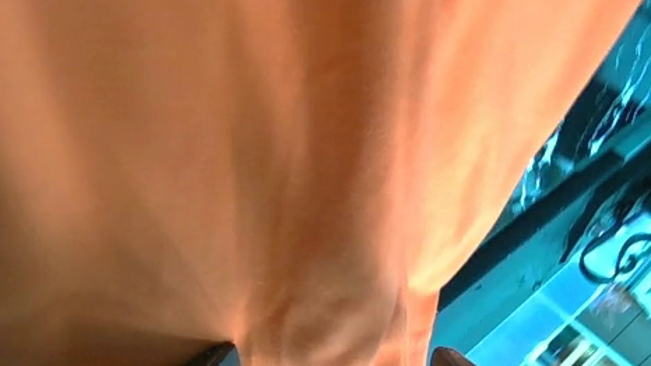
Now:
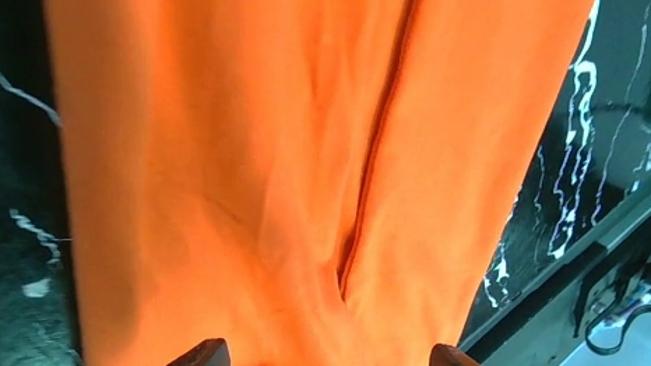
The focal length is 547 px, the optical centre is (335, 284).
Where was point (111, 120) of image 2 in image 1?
out of view
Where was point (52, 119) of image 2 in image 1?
out of view
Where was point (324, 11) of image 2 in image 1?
out of view
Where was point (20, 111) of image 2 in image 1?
out of view
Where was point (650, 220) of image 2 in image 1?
out of view
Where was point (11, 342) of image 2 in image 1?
out of view
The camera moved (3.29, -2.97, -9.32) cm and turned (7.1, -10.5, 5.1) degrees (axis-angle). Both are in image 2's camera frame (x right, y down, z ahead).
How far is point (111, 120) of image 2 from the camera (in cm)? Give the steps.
Same point in image 1: out of view, so can't triangulate
Depth ~ 12.3 cm
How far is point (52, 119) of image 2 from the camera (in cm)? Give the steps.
Same point in image 1: out of view, so can't triangulate
Depth ~ 12.1 cm
